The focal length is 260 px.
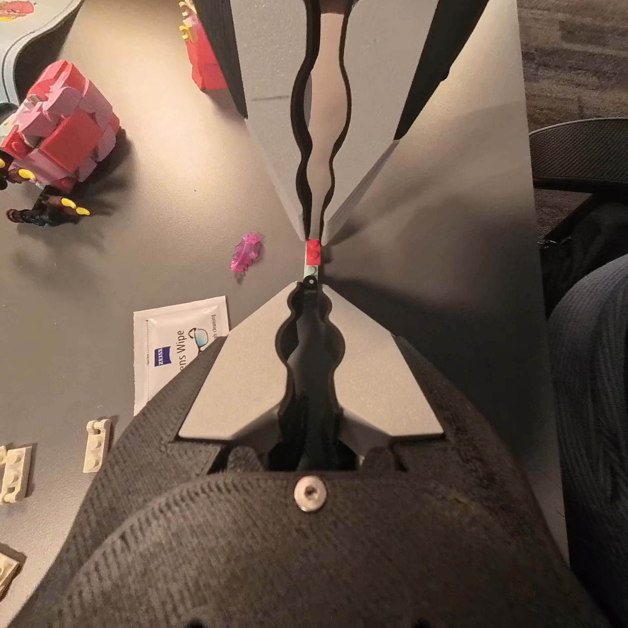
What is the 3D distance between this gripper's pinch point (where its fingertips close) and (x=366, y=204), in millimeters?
70

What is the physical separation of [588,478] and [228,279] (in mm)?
268

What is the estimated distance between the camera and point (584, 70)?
3.871 feet

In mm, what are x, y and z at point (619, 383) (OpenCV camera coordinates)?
(199, 45, 171)

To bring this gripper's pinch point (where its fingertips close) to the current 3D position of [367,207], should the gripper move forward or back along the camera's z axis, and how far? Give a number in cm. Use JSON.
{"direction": "forward", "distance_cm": 2.1}

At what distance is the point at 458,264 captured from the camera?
0.16 metres

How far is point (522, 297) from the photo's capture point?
159 millimetres

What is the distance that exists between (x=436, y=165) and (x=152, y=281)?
0.661 ft

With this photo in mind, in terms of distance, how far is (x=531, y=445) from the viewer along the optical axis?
0.14m

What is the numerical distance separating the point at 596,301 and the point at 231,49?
0.952ft

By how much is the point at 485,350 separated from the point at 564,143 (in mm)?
302

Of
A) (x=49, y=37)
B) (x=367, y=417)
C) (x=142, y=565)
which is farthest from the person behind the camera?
(x=49, y=37)

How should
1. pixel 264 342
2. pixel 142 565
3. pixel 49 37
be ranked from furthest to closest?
pixel 49 37
pixel 264 342
pixel 142 565

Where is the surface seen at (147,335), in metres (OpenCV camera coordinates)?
(-0.090, 0.012, 0.143)

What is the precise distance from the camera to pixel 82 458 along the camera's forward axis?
0.414 ft

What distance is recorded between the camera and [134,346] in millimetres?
141

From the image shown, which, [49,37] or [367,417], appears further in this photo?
[49,37]

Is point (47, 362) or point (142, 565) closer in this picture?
point (142, 565)

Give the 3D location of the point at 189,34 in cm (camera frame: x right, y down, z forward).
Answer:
(-8.1, -18.1, 17.1)

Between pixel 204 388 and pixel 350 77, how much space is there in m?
0.11

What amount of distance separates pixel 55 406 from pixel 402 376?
0.17 m

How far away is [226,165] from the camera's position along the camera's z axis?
17.8cm

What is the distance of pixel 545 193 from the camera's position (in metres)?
1.02

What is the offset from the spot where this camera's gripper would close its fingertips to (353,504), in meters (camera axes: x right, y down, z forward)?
(0.007, 0.050, -0.104)

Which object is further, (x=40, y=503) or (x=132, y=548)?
(x=40, y=503)

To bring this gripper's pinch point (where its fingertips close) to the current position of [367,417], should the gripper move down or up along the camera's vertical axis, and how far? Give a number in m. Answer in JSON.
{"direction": "down", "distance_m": 0.042}

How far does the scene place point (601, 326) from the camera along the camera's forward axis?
0.19 metres
